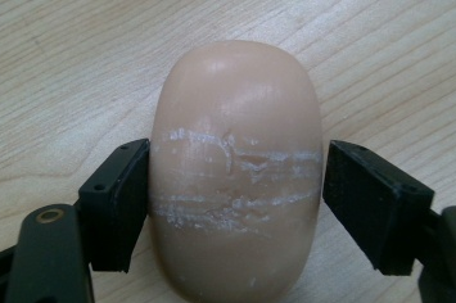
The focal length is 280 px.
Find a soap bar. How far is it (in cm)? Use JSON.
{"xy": [235, 166], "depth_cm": 7.2}
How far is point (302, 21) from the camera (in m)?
0.109
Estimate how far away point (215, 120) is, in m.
0.073
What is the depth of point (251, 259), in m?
0.074
